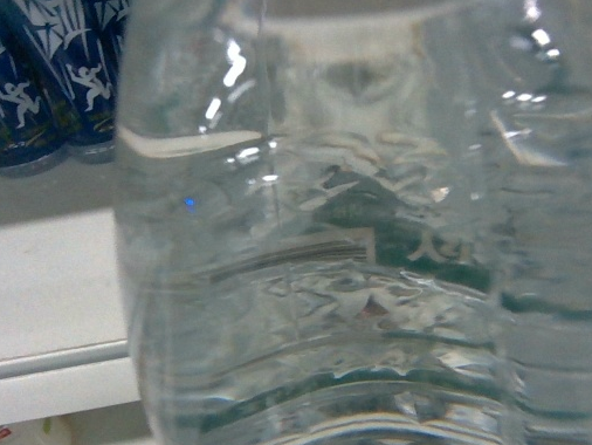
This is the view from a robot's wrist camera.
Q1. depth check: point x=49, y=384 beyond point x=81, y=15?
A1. no

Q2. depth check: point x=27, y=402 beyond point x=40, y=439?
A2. no

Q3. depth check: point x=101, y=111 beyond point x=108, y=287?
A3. yes

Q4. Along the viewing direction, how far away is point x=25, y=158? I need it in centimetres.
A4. 42.0cm or so.

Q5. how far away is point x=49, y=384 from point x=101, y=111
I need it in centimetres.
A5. Around 21.5cm.

